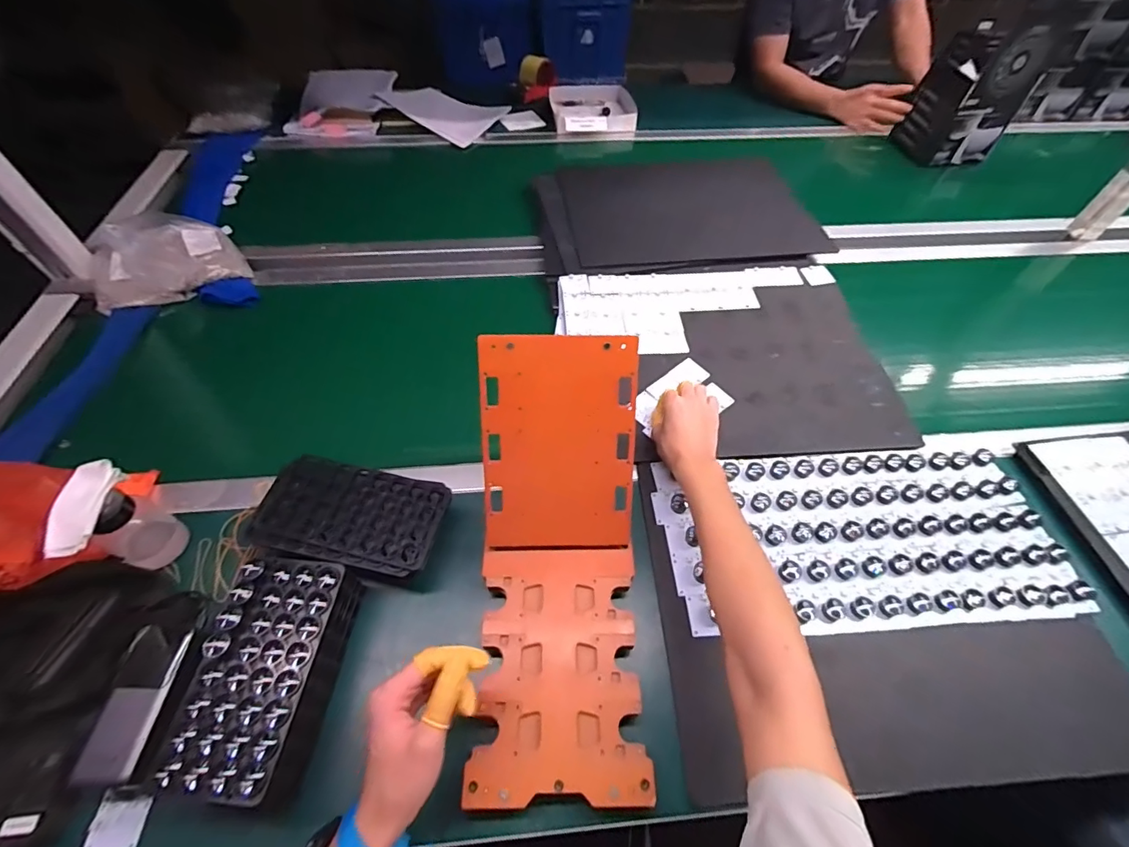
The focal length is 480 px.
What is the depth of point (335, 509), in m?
0.534
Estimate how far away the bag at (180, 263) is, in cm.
84.5
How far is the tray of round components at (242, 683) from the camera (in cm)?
44.1
